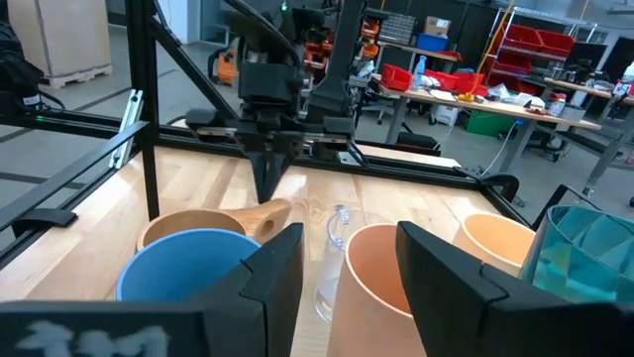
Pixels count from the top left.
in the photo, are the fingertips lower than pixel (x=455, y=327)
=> no
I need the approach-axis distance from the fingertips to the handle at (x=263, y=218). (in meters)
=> 0.179 m
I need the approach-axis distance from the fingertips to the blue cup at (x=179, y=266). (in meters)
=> 0.079 m
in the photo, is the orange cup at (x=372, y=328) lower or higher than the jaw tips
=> lower
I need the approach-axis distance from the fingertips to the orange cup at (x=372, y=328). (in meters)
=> 0.027 m
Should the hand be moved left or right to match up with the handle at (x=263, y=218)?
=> left
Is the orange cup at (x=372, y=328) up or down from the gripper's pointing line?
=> down
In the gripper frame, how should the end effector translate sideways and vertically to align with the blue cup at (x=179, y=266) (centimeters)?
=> 10.1 cm left; 7.0 cm down
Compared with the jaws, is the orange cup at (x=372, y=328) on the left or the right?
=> right
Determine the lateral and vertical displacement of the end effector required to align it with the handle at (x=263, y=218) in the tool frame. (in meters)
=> 0.063 m left; 0.087 m down
